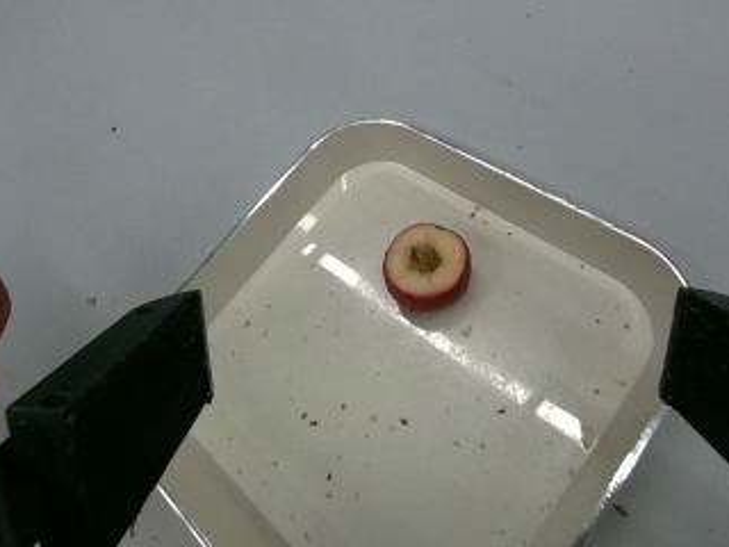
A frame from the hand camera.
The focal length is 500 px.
Say the depth of the point at <607, 153>.
a) 181 mm
b) 321 mm
a
Estimate depth: the point at <228, 188>.
a) 227 mm
b) 105 mm
a
Find the depth of the point at <452, 313>.
a) 98 mm
b) 291 mm
c) 169 mm
c
If I'm looking through this camera, how far away is the point at <641, 149>?
a) 178 mm
b) 125 mm
a
ok so the point at <69, 295> and the point at <602, 327>, which one is further away from the camera in this shot
a) the point at <69, 295>
b) the point at <602, 327>
a
Please compute the straight-line distance between the point at <10, 137> and the point at <69, 295>.
a) 81 mm
b) 324 mm
c) 129 mm
d) 204 mm
c
What's the distance from my viewpoint to the point at <10, 137>?
a) 140 mm
b) 68 mm
c) 291 mm
d) 33 mm
c
